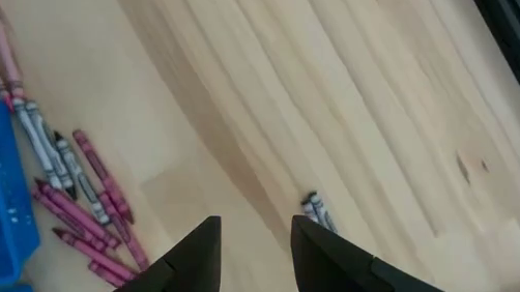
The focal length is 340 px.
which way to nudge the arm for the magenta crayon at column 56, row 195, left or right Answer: left
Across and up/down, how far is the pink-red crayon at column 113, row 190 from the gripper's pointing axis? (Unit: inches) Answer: left 4.2 / down 2.4
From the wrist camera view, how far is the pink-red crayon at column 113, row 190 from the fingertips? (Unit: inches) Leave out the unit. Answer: 8.1
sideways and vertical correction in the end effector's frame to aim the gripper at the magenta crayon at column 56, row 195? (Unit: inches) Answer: left 6.1 / down 2.5
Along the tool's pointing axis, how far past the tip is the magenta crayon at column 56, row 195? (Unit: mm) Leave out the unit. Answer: 161
